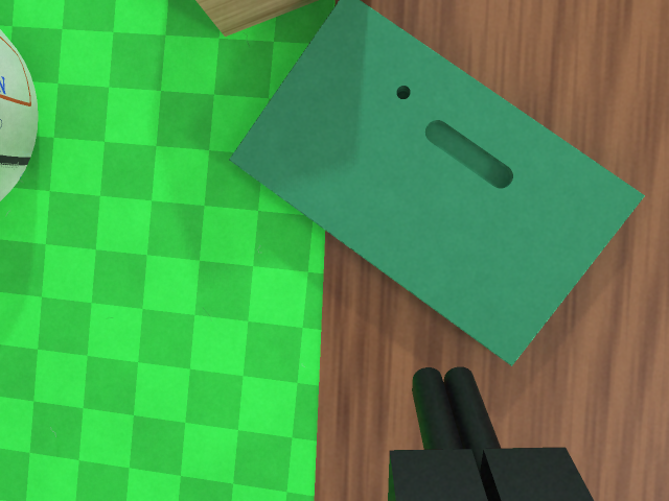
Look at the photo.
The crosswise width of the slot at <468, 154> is 0.4 inches.
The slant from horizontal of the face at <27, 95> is 74 deg.
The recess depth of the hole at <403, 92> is 0.4 inches.
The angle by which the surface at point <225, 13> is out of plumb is 0 deg.
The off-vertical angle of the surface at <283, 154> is 90 deg.
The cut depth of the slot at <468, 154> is 0.2 inches.
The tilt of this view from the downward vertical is 6 deg.
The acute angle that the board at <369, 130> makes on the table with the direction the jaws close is 37 deg.
